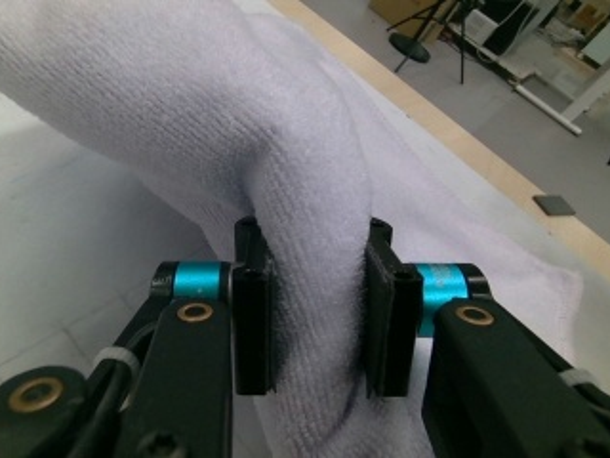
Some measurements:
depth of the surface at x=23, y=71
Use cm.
8 cm
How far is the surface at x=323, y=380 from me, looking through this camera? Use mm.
85 mm
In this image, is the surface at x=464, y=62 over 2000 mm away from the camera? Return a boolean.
true
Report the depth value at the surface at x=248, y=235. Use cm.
9 cm
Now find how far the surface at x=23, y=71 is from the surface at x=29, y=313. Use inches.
3 in
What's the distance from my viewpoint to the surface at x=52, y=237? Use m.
0.13 m
